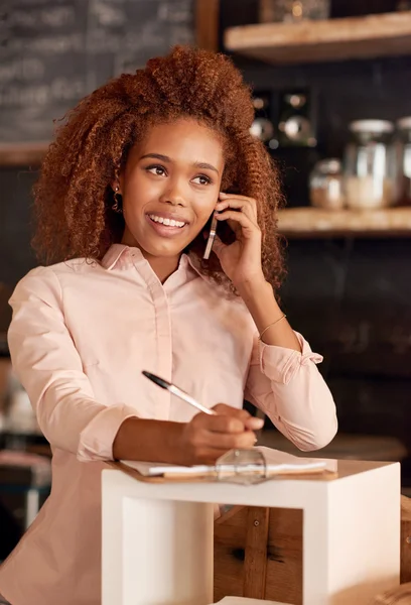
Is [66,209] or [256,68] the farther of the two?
[256,68]

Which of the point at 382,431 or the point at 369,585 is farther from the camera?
the point at 382,431

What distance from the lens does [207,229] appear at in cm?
151

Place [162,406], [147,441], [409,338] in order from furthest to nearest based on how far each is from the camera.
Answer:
[409,338], [162,406], [147,441]

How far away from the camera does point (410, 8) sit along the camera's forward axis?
2.69 m

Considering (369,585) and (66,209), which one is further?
(66,209)

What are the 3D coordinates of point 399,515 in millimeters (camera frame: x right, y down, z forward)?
(226, 248, 1119)

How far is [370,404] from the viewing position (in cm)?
295

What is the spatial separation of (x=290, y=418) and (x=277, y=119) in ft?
5.92

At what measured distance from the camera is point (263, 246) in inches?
60.5

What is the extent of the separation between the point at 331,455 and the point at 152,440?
1.82 m

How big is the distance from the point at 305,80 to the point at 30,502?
1.57 meters

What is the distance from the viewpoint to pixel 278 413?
53.5 inches

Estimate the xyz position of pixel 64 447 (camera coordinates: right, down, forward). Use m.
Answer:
(-0.17, 0.17, 1.13)

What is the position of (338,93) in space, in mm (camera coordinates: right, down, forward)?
(414, -649, 2984)

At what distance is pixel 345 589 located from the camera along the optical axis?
0.96m

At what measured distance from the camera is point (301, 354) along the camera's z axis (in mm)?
1334

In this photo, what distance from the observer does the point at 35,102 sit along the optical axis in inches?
134

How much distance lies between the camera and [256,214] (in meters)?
1.47

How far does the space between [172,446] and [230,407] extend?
71 mm

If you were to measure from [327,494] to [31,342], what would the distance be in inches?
20.1

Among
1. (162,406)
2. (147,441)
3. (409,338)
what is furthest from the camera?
(409,338)

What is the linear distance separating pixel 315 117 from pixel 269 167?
1.53 metres
